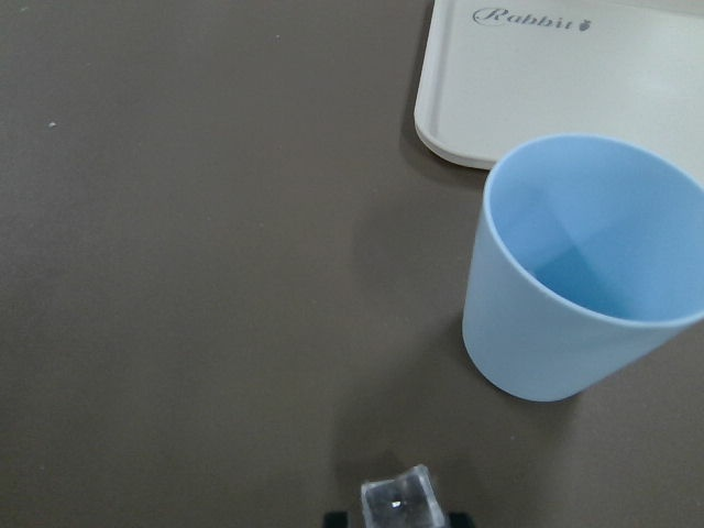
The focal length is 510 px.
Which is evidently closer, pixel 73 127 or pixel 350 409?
pixel 350 409

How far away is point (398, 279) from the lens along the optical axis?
239 mm

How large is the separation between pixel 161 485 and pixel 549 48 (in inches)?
14.00

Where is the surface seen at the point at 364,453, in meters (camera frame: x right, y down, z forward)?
(0.004, 0.072, 0.192)

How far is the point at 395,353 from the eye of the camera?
0.710 feet

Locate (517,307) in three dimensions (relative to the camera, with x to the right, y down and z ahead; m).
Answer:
(0.049, 0.013, 0.152)

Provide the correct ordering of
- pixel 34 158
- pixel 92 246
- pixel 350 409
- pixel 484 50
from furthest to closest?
pixel 484 50, pixel 34 158, pixel 92 246, pixel 350 409

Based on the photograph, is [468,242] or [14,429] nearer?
[14,429]

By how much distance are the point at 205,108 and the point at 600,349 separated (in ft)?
0.84

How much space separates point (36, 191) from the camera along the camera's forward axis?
26.4cm

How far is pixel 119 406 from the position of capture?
199mm

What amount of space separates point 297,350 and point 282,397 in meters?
0.02

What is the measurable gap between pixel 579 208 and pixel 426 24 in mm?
237

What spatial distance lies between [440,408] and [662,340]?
0.288 ft

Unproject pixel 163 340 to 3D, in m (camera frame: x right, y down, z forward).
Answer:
(-0.081, 0.033, 0.217)

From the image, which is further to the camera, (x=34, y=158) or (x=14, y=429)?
(x=34, y=158)

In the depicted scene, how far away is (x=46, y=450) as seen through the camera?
18.9 cm

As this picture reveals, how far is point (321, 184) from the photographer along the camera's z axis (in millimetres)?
274

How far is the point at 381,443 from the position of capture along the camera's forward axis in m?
0.19

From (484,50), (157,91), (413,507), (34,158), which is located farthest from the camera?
(484,50)

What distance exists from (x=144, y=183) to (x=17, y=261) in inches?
2.78

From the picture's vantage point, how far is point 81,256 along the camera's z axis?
24.1 cm

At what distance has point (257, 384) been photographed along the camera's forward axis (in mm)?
207
